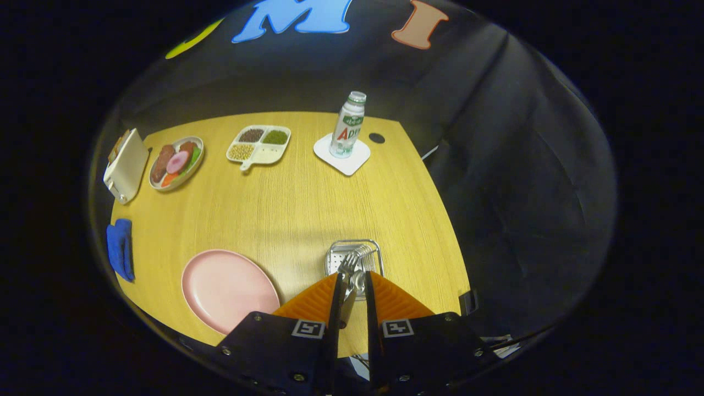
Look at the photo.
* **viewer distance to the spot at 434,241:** 16.2 inches
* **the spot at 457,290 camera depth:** 13.4 inches
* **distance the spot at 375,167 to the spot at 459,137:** 17.1 inches
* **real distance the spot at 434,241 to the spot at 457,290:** 6.6 inches
